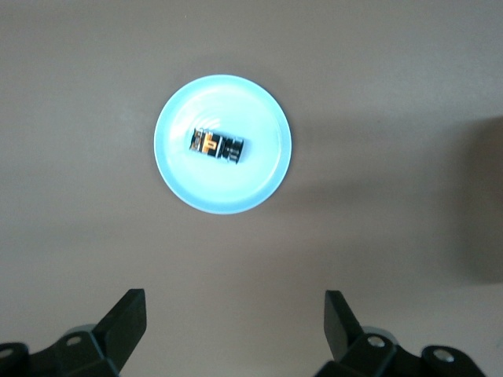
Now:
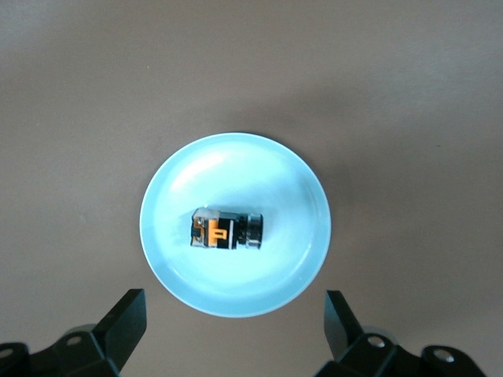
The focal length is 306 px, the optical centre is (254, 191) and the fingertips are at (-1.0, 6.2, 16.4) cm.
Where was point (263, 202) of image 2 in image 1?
[246, 133]
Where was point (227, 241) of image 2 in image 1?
[215, 151]
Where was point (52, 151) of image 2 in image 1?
[102, 63]
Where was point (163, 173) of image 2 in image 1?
[179, 96]
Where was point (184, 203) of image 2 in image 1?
[189, 121]
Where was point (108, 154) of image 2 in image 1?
[142, 73]
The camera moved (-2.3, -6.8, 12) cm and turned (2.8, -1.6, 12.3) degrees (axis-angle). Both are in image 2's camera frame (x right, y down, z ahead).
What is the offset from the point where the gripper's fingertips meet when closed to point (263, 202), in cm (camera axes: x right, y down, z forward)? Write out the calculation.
Match in image 1: (246, 133)
Lens distortion: small
Corrected for the turn = (246, 133) rotated by (-2.8, 1.6, -12.3) degrees = (244, 150)
Parallax in y = 150 - 202 = -52 px
Pixels from centre = 150 - 191 = -41 px
Depth = (focal length * move down - pixels from centre * move ahead) / parallax = (306 * (-6.8) - (-41) * 12) / (-52) = (-2080.8 - (-492)) / (-52) = -1588.8 / (-52) = 30.6 cm
Right of the camera = (x - centre x) * depth / focal length = (263 - 254) * 30.6 / 306 = 0.9 cm
Down from the camera = (y - centre y) * depth / focal length = (202 - 191) * 30.6 / 306 = 1.1 cm
From the fingertips = (right, down, depth) - fingertips = (0.9, 1.1, 30.6) - (-1.0, 6.2, 16.4) = (1.9, -5.1, 14.2) cm
If I closed now, would that point be between the fingertips? no
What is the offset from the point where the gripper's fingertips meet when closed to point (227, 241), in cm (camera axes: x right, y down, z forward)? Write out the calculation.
Match in image 1: (215, 151)
Lens distortion: small
Corrected for the turn = (215, 151) rotated by (-2.8, 1.6, -12.3) degrees = (218, 174)
Parallax in y = 174 - 241 = -67 px
Pixels from centre = 174 - 191 = -17 px
Depth = (focal length * move down - pixels from centre * move ahead) / parallax = (306 * (-6.8) - (-17) * 12) / (-67) = (-2080.8 - (-204)) / (-67) = -1876.8 / (-67) = 28.0 cm
Right of the camera = (x - centre x) * depth / focal length = (227 - 254) * 28.0 / 306 = -2.5 cm
Down from the camera = (y - centre y) * depth / focal length = (241 - 191) * 28.0 / 306 = 4.6 cm
From the fingertips = (right, down, depth) - fingertips = (-2.5, 4.6, 28.0) - (-1.0, 6.2, 16.4) = (-1.5, -1.6, 11.6) cm
If I closed now, would that point be between the fingertips? no
